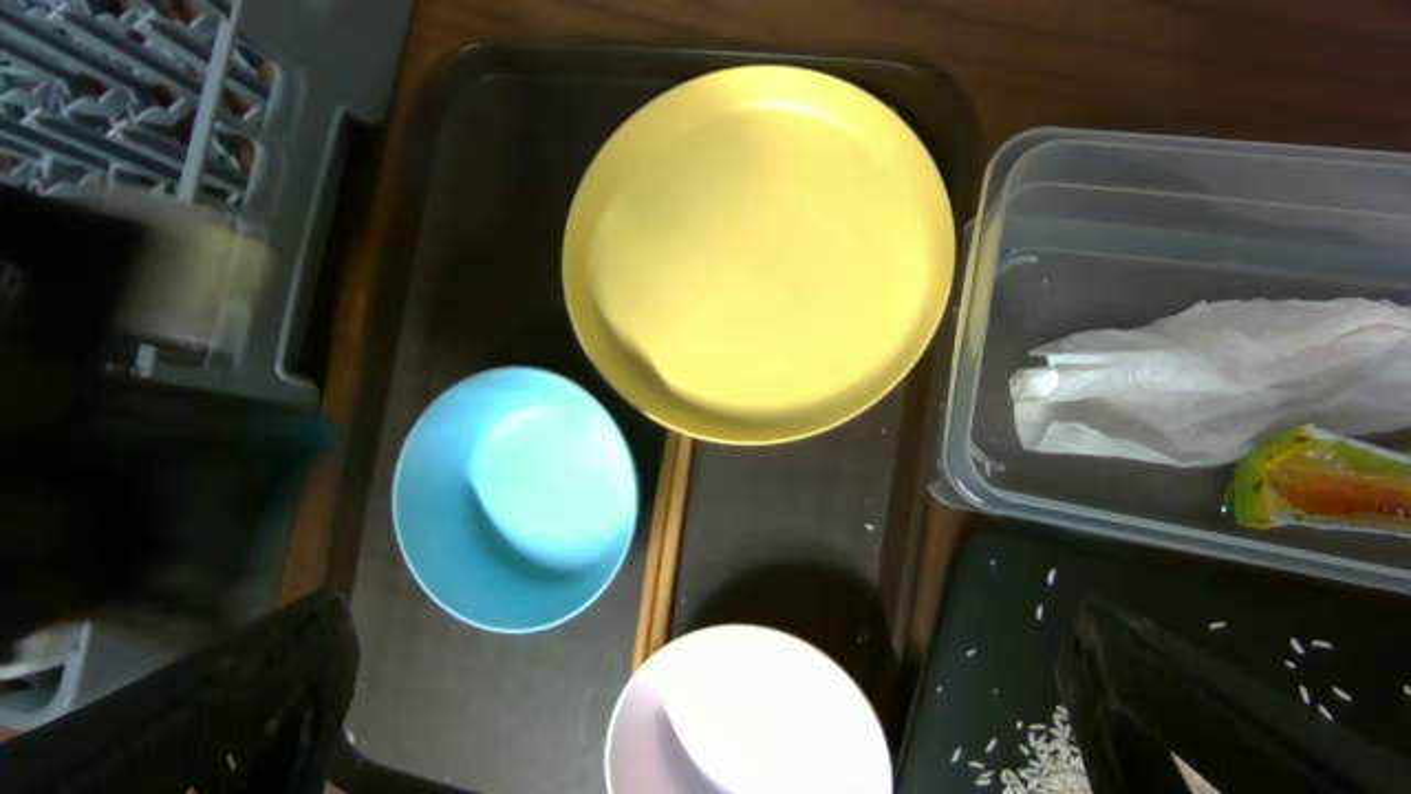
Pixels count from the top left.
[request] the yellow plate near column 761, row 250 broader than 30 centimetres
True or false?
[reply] False
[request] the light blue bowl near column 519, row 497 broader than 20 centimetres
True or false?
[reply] False
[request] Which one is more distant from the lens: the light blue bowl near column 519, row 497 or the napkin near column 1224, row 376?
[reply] The light blue bowl
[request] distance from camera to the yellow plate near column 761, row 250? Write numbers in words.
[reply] Thirty-six centimetres
